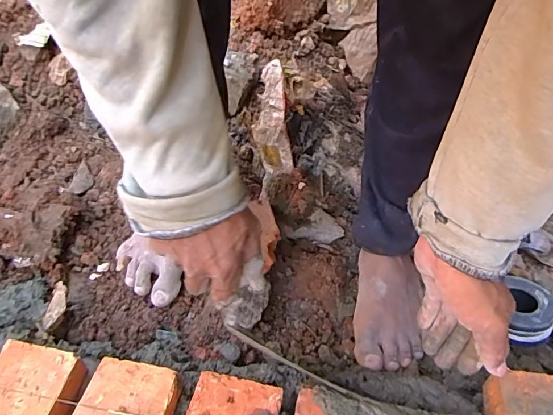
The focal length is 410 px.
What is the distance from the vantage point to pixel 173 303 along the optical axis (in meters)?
0.524

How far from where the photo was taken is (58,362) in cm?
38.7

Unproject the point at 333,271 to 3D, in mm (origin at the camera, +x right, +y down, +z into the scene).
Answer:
(82, 91, 590)

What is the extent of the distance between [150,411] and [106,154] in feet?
1.532

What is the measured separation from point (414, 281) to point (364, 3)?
569mm

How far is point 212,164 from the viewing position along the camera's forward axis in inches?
12.91

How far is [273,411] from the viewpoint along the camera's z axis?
36.4 cm

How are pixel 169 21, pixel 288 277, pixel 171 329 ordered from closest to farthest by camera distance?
pixel 169 21
pixel 171 329
pixel 288 277

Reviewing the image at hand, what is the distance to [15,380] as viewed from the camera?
375 mm

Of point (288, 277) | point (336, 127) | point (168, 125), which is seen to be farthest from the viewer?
point (336, 127)

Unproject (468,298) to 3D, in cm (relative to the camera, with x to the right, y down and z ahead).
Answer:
(14.9, 7.1, 32.1)

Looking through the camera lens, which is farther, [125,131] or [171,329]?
[171,329]

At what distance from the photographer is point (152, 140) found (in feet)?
0.990

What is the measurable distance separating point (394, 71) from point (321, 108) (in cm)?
26.8

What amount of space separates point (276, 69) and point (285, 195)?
208mm

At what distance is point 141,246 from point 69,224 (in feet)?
0.328

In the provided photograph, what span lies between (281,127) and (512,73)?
1.385 ft

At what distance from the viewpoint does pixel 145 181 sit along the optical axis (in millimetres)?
329

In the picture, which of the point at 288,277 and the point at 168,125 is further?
the point at 288,277

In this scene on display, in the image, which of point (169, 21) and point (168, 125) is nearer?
point (169, 21)

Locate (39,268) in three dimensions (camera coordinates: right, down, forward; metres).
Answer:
(-0.299, 0.077, 0.522)

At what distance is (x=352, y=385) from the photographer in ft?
1.335

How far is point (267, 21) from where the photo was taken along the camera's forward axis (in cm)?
74.6
